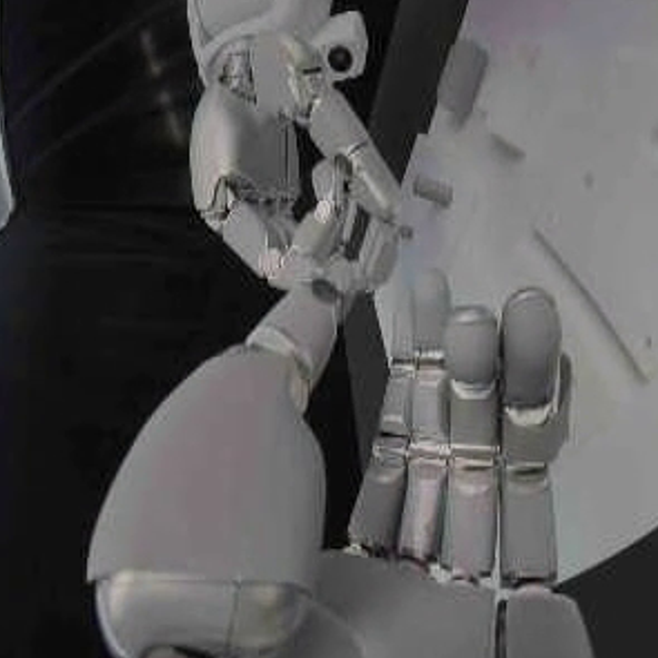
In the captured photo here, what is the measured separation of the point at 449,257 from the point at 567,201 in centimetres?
13.5

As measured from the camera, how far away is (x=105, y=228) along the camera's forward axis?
1.289m

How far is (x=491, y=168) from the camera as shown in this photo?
233 millimetres

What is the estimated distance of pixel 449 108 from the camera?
10.69 inches

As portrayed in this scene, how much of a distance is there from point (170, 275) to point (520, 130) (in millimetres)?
1286

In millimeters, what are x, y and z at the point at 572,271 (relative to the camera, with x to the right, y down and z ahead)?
(145, -33, 146)

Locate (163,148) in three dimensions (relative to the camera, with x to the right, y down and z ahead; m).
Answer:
(-0.805, -0.738, 1.290)

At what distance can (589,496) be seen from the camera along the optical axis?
0.384ft

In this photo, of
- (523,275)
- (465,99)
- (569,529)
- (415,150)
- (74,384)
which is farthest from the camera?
(74,384)

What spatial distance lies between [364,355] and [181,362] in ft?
2.279

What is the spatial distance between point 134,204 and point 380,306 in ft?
5.162

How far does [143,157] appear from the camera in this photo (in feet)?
4.219

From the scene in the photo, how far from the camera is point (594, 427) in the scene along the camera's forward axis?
0.404ft

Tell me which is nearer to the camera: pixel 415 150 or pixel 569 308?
pixel 569 308

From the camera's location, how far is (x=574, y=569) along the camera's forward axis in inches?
4.50

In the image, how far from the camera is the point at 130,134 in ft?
3.935

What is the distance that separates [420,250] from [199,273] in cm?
112.0

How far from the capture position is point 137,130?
1195 mm

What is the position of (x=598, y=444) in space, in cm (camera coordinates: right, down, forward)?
(14.8, 4.5, 11.9)

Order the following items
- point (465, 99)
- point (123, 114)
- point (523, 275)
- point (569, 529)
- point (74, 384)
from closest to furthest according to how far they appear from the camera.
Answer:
point (569, 529), point (523, 275), point (465, 99), point (74, 384), point (123, 114)

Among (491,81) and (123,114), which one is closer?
(491,81)

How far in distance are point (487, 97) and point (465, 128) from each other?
1.77 inches

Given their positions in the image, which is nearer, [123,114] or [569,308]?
[569,308]
